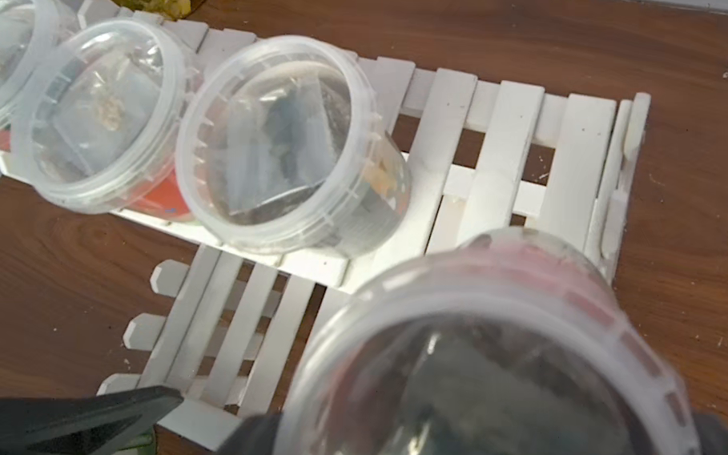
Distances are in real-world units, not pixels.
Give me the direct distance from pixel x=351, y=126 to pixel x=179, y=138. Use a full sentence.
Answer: The straight-line distance between pixel x=351, y=126 and pixel x=179, y=138 is 61 millimeters.
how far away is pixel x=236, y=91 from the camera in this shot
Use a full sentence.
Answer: In camera coordinates, pixel x=236, y=91 has a depth of 194 millimeters.
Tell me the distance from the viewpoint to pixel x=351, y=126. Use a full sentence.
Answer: The camera sees pixel x=351, y=126 at a depth of 172 millimeters.
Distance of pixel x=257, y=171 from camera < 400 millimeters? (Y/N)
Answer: Y
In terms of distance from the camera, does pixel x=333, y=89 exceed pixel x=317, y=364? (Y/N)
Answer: Y
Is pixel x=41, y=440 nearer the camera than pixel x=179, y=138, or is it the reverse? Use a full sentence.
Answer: Between pixel x=41, y=440 and pixel x=179, y=138, the one that comes first in depth is pixel x=179, y=138.
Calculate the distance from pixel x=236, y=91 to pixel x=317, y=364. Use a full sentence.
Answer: The segment joining pixel x=236, y=91 and pixel x=317, y=364 has a length of 126 millimeters.
